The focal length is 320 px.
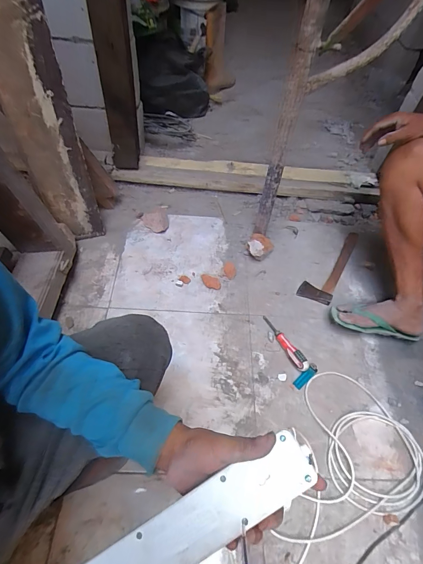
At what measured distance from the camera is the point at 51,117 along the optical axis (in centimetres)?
81.3

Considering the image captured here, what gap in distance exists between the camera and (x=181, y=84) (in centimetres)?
141.2

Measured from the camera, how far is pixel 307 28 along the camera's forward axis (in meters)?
0.625

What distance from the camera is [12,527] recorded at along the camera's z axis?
368mm

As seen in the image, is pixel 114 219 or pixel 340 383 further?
pixel 114 219

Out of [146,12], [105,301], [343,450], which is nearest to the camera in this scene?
[343,450]

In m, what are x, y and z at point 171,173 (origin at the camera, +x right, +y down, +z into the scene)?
(-0.148, -0.399, 1.189)

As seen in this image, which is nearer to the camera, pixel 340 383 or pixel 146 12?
pixel 340 383

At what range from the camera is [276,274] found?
1009mm

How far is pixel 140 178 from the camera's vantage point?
1197 mm

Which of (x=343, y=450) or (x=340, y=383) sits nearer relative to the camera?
(x=343, y=450)

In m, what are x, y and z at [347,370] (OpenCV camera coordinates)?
(0.351, 0.230, 0.837)

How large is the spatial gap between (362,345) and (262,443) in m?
0.679

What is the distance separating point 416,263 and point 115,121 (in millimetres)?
986

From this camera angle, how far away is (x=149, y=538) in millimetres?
316

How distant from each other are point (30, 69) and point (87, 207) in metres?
0.357

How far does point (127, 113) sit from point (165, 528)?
1057 mm

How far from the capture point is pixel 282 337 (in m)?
0.866

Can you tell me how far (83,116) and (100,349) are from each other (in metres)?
1.034

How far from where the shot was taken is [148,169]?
46.71 inches

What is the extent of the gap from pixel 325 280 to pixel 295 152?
0.748 meters

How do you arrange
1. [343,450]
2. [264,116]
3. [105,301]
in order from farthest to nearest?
[264,116]
[105,301]
[343,450]

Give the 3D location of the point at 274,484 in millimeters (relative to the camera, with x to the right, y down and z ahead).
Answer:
(60, 193, 308)
